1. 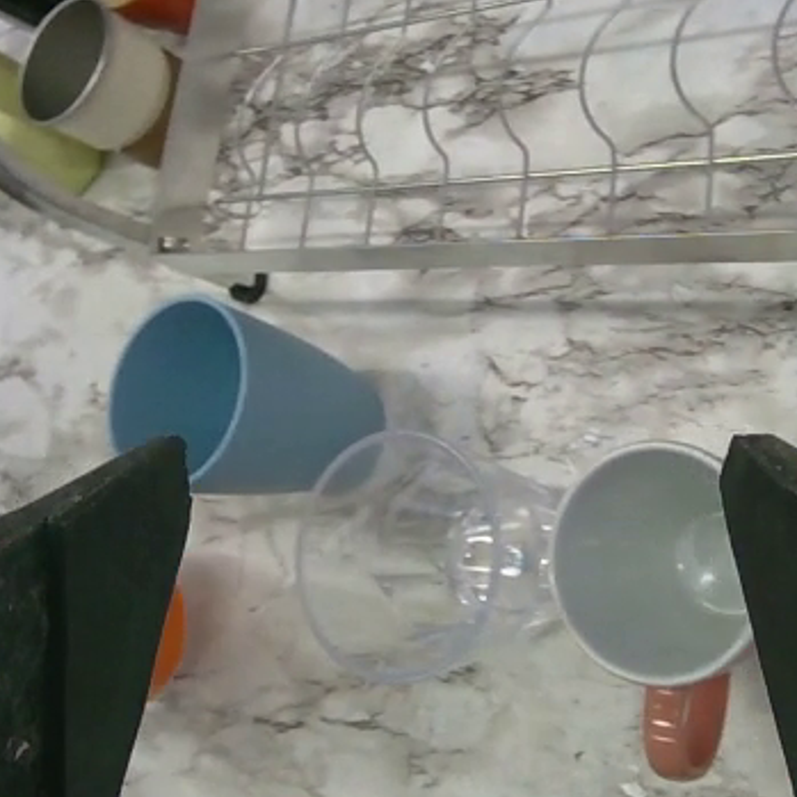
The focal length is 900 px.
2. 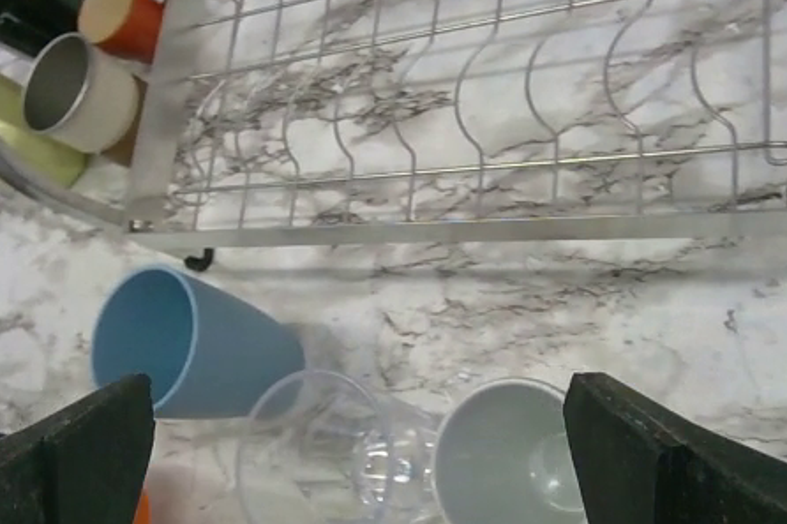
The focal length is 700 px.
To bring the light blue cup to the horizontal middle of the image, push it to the right.
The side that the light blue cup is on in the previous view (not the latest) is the left.
